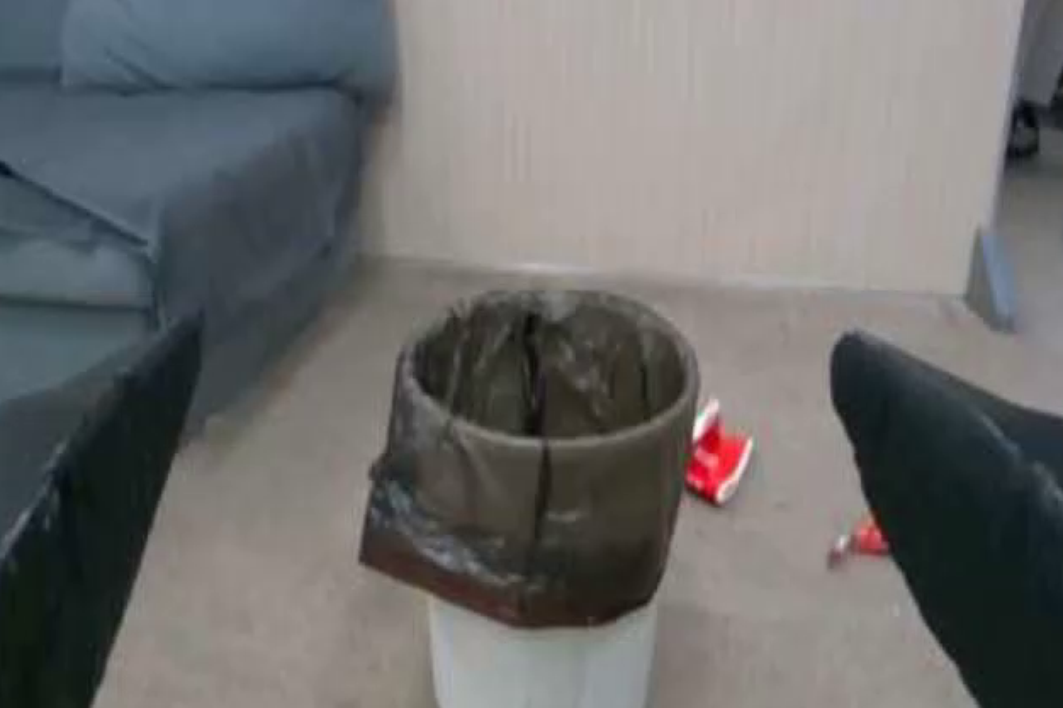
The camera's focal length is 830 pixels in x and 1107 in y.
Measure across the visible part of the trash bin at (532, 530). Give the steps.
Actual span ≈ 23.6 cm
Opposite edges: (368, 501), (666, 554)
Span in pixels = √((666 − 368)² + (554 − 501)²) = 303 px
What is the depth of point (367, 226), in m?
1.787
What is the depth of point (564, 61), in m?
1.608
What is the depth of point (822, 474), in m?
1.092
